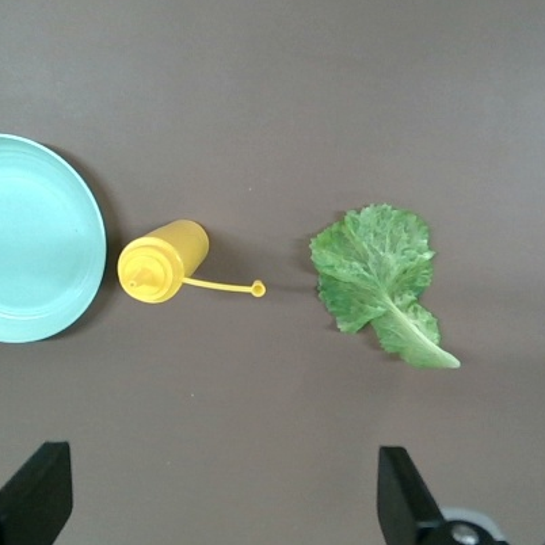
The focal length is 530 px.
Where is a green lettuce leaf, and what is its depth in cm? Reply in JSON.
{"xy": [373, 256], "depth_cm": 48.4}
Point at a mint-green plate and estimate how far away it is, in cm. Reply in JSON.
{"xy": [3, 224], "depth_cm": 51.1}
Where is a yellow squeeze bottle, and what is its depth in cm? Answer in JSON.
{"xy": [159, 260], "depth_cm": 36.1}
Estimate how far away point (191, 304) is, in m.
0.521
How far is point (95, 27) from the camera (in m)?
0.475
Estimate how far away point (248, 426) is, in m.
0.543
